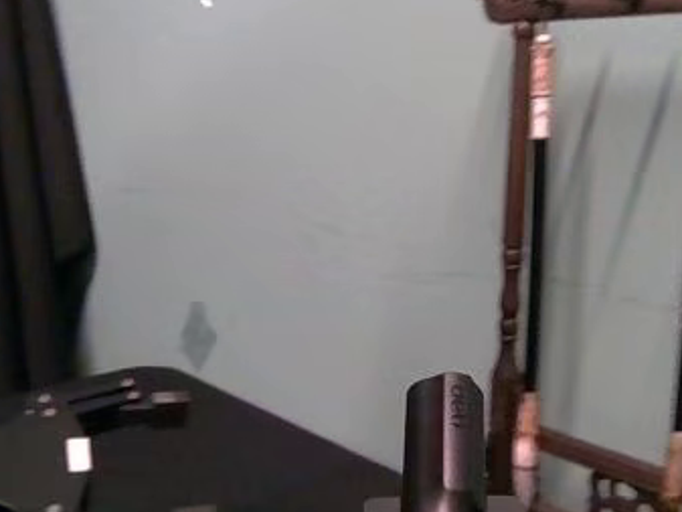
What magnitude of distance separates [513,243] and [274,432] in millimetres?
351

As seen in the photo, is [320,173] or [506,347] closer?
[506,347]

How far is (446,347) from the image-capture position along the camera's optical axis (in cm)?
57.1

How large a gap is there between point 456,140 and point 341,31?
0.141m

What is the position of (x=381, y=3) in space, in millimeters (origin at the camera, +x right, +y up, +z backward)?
(30, 182, -576)

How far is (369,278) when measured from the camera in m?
0.625

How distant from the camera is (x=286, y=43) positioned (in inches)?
26.19

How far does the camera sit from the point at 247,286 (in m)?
0.755

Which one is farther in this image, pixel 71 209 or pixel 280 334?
pixel 71 209

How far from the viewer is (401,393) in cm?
61.1

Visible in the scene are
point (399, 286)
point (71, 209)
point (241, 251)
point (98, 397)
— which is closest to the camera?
point (98, 397)

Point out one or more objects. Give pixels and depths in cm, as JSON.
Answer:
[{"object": "marker", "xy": [446, 454], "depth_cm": 16.8}]

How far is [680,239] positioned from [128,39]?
63.6cm

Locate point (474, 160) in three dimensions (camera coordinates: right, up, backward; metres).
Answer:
(0.090, 0.064, -0.530)

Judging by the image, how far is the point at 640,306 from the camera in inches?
17.55

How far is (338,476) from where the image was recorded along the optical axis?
24.00 inches

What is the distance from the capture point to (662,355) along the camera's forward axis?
439 mm

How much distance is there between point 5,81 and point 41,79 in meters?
0.041
